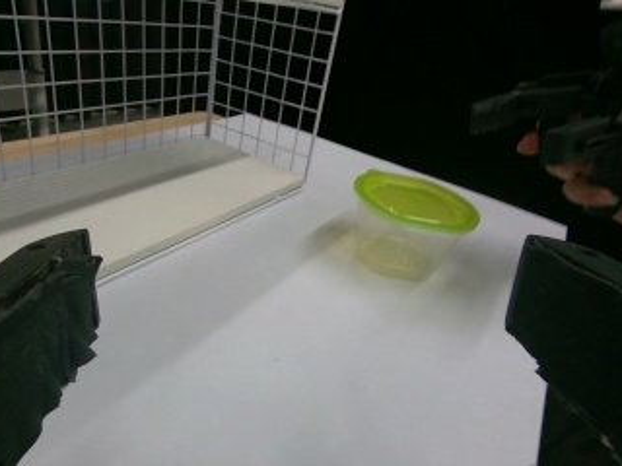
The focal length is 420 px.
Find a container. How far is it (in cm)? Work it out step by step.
Location: (418, 218)
Edges: (358, 218), (461, 237)
Size in the image = sqrt((461 - 358)^2 + (237 - 218)^2) = 105 px
Physical size: about 8.0 cm
Depth = focal length * physical size / size in the image = 420 * 8.0 / 105 = 32.0 cm
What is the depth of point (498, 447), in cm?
22.8
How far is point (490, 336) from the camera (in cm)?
31.0
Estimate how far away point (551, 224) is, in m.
0.53
